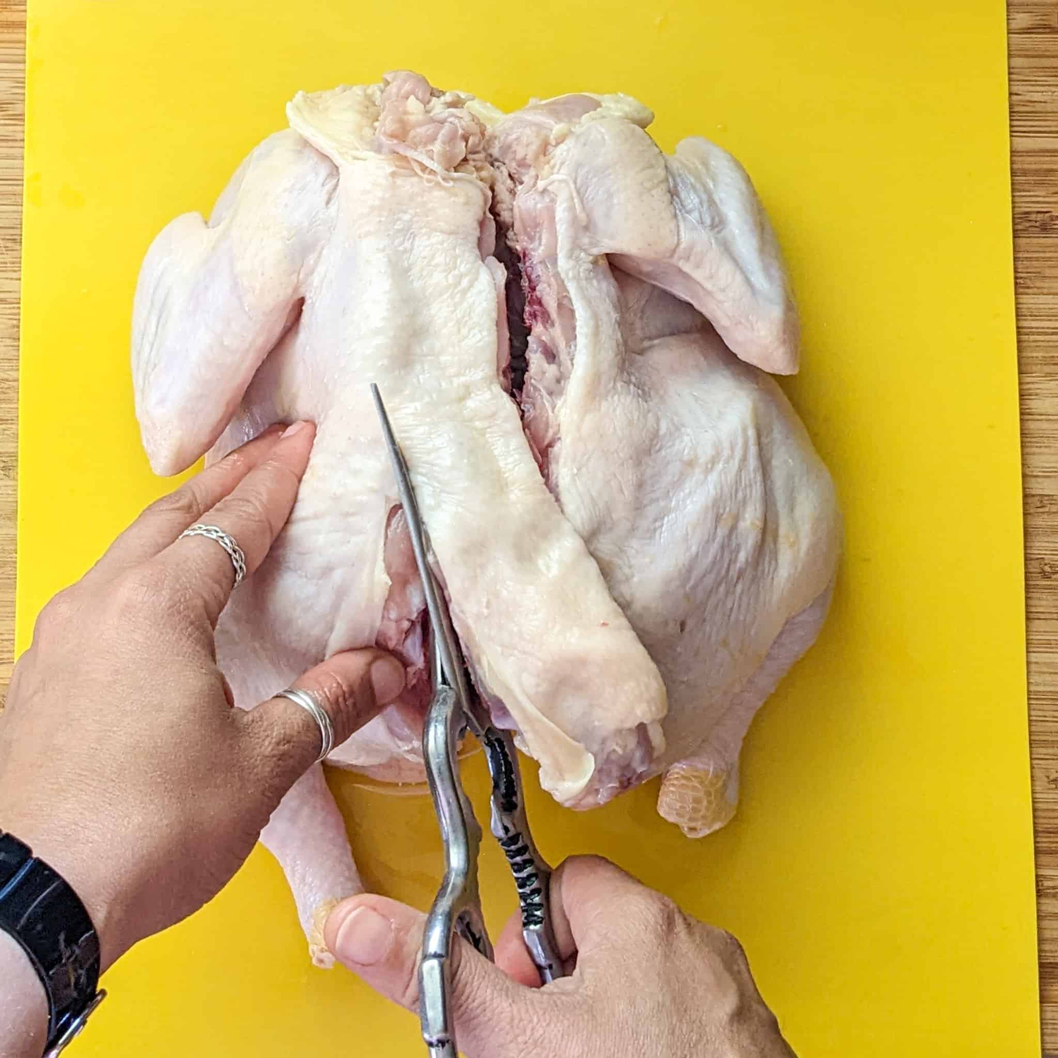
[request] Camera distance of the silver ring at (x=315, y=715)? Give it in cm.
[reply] 47.2 cm
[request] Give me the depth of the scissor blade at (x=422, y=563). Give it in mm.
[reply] 488 mm
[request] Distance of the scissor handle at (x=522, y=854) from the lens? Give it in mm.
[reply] 484 mm
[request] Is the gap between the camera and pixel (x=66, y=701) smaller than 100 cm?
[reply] Yes
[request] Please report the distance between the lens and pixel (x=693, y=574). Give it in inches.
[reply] 20.1 in
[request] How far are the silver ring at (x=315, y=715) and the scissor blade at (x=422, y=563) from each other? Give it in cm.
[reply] 5.3 cm
